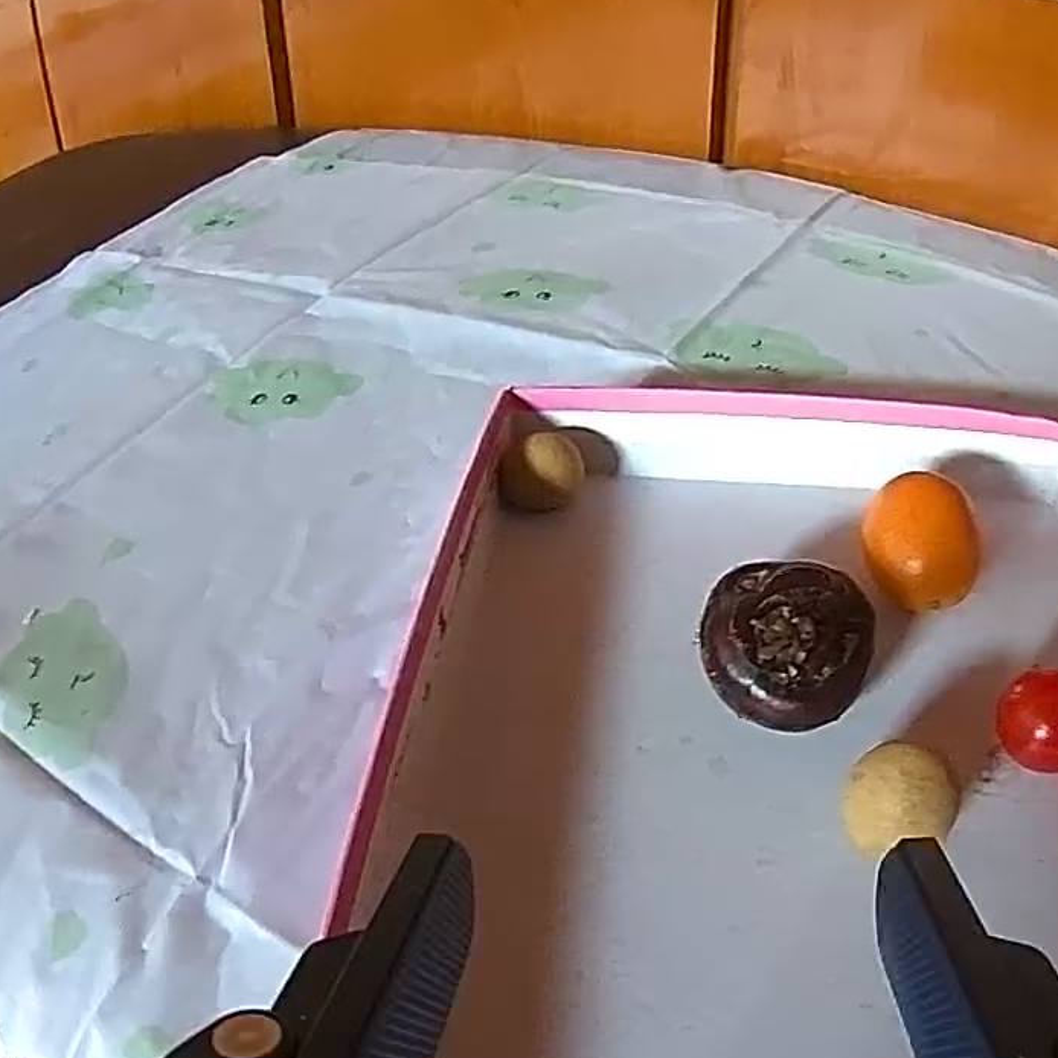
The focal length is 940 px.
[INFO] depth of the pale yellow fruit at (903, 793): 18.7 centimeters
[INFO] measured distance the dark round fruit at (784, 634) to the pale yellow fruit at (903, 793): 4.8 centimeters
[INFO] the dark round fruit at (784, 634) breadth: 4.1 centimeters
